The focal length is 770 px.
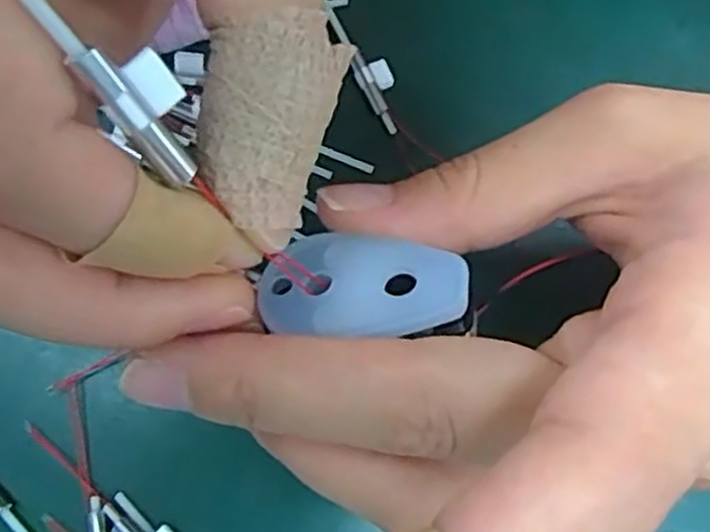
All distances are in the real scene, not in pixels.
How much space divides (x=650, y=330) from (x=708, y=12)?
187 mm

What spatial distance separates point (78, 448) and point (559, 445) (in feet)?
0.538

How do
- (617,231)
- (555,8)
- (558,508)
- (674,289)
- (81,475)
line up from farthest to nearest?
(555,8), (81,475), (617,231), (674,289), (558,508)

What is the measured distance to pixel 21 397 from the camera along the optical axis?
21.6 centimetres

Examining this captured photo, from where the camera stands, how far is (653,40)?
0.817 feet

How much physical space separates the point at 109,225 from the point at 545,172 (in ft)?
0.241

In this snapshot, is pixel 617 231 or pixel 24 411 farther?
pixel 24 411

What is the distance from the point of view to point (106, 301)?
0.113 metres

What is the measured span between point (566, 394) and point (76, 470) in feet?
0.527

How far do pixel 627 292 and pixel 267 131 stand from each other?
0.185 ft

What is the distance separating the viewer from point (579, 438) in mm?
84

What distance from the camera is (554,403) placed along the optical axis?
0.297 feet

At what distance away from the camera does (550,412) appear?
3.52 inches

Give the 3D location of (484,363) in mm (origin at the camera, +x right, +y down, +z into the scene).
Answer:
(20, 15, 117)

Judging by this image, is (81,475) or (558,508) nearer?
(558,508)

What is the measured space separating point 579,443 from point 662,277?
1.25 inches

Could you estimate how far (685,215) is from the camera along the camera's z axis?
0.372 feet

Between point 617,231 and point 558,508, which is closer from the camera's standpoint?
point 558,508

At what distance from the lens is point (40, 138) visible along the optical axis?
0.310ft

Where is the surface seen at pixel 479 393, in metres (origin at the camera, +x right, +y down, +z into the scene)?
(0.018, 0.019, 0.114)

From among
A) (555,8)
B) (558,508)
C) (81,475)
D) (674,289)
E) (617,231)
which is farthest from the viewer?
(555,8)

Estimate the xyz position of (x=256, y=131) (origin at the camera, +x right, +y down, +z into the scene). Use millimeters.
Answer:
(-15, -20, 113)

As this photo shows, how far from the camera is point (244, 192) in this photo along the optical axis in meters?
0.115
